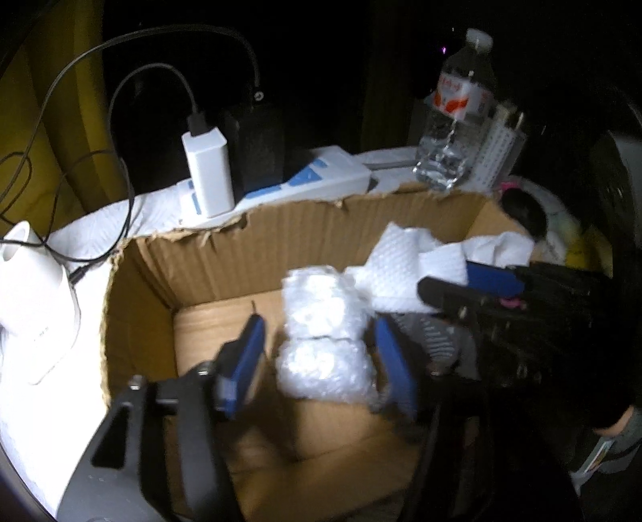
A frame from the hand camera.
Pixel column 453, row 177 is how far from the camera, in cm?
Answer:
28.2cm.
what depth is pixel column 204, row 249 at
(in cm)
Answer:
It's about 11.6cm away.
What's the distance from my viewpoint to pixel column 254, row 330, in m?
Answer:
About 0.102m from the camera.
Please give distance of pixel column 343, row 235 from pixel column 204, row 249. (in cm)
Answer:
They're about 8.0cm apart.
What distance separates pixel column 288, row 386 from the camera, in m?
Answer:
Maybe 0.110m.
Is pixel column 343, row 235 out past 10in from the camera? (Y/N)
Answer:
N
